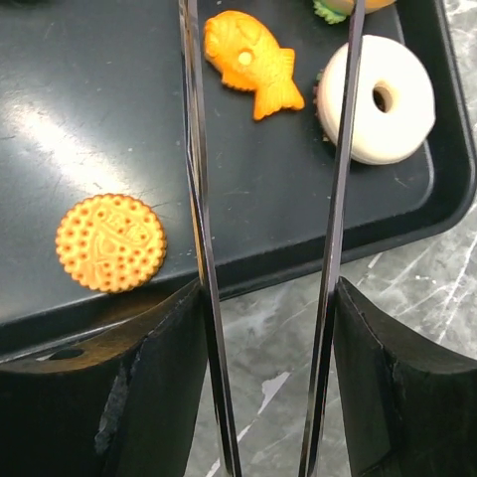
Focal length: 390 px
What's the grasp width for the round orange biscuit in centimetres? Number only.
4.8
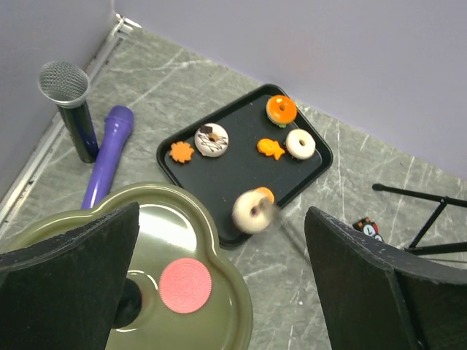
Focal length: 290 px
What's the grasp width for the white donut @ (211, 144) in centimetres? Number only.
6.5
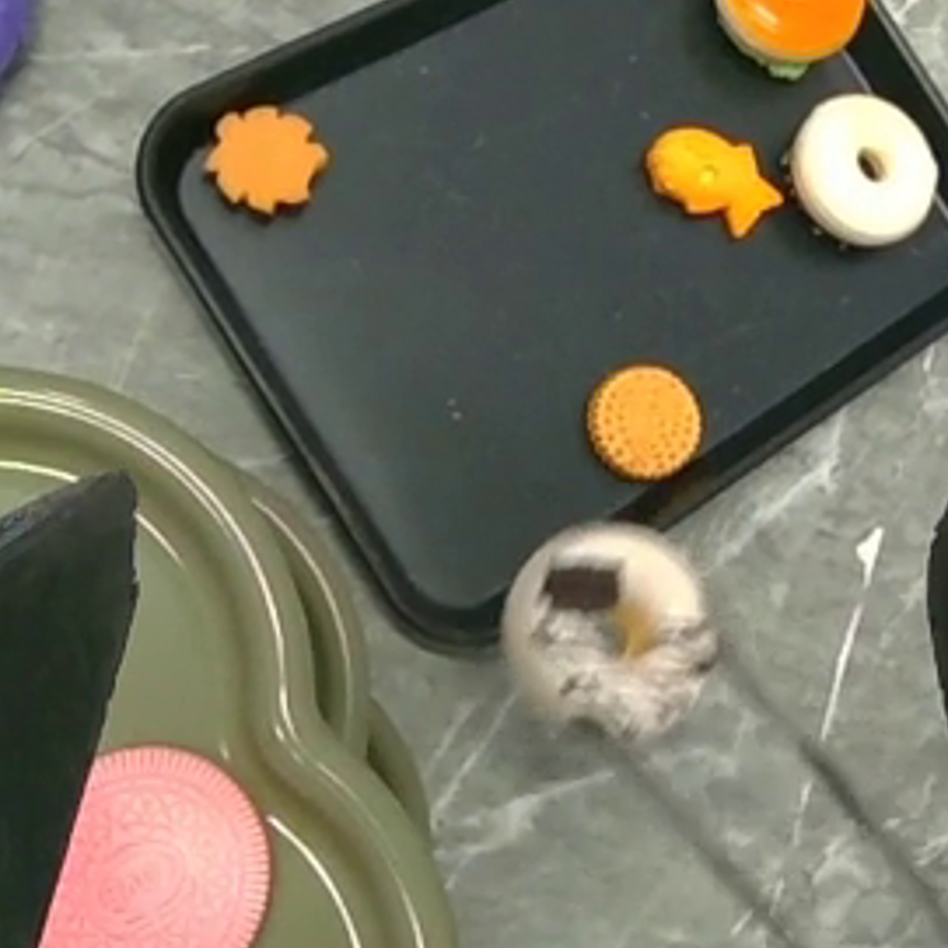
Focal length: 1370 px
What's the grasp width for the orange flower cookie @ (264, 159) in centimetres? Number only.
4.1
